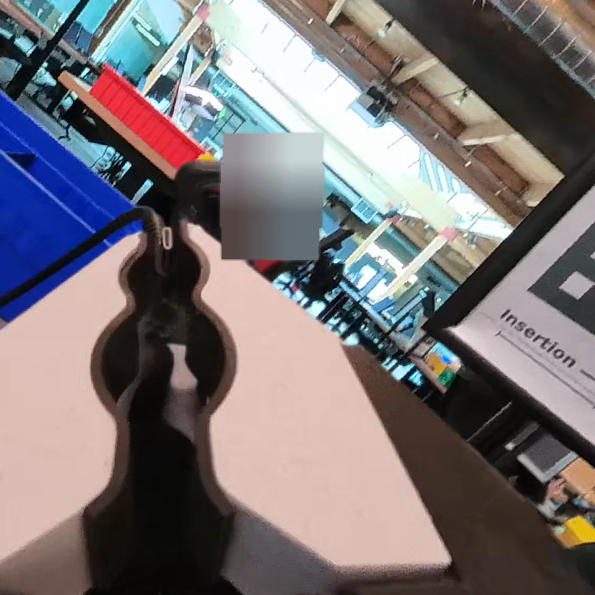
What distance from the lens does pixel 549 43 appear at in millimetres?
3966

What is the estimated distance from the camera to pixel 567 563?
73 millimetres

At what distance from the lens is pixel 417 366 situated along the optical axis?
4.063 m

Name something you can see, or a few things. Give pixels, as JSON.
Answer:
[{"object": "thin black usb-c cable", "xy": [43, 277]}]

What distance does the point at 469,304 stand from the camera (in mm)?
650

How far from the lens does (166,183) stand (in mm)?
1803

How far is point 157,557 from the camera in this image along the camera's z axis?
0.673ft
